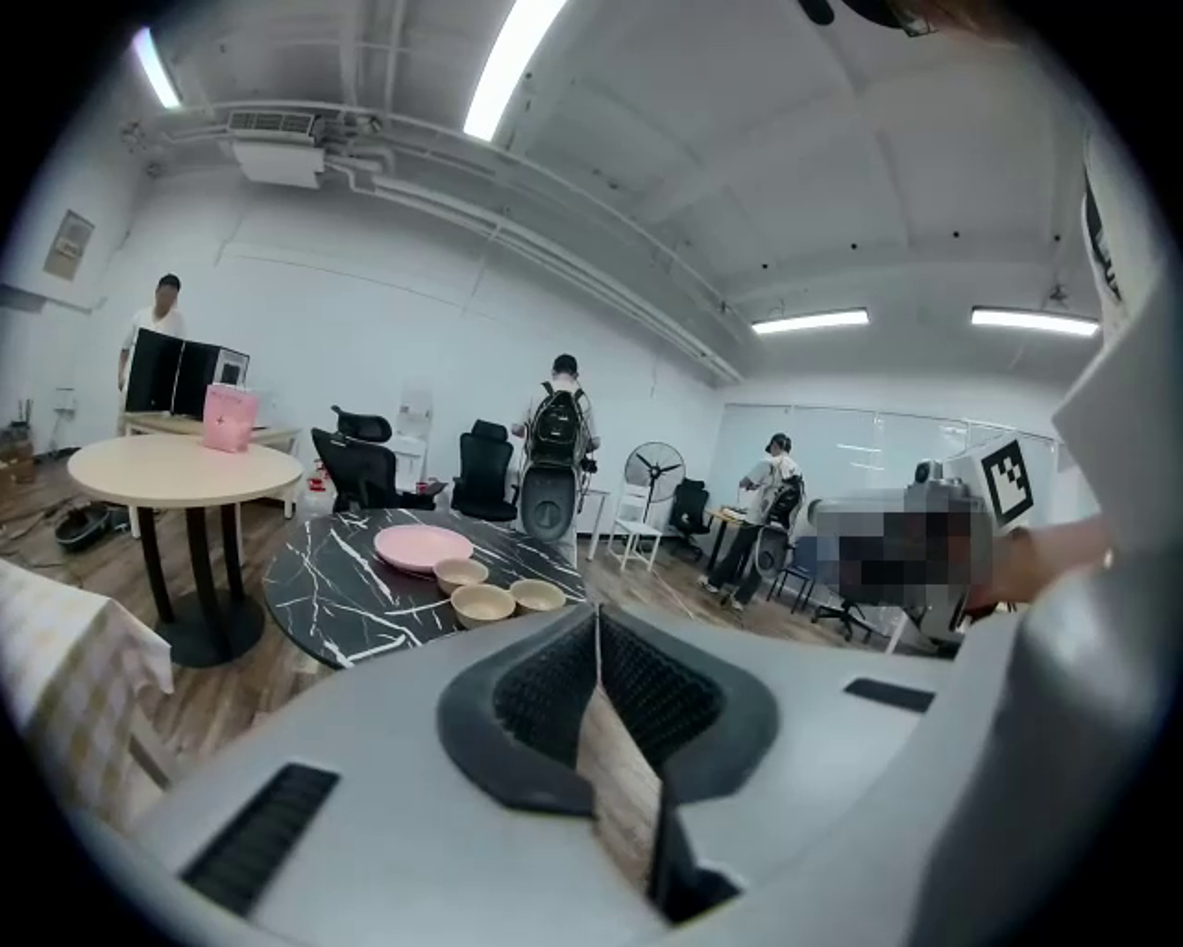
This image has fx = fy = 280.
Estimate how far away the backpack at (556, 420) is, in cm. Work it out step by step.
Physical size: about 44.7 cm
Edge pixels: (554, 465), (559, 391)
Size in the image = sqrt((559 - 554)^2 + (465 - 391)^2) = 74 px
Distance = focal length * physical size / size in the image = 280 * 44.7 / 74 = 169.1 cm
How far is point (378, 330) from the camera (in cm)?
185.4
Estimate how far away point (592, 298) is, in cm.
289.5
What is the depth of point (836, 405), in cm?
277.1
